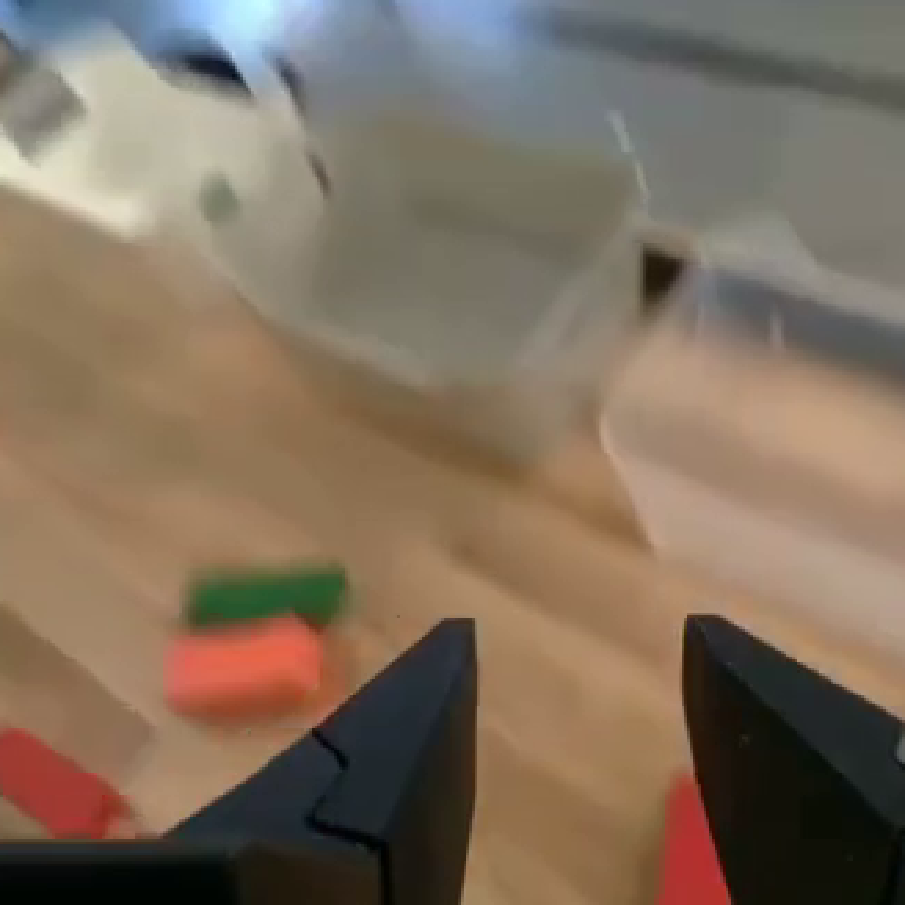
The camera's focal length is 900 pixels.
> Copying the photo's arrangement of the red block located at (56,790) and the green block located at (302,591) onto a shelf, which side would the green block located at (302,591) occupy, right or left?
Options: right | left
right
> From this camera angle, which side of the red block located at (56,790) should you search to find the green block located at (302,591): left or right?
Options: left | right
right
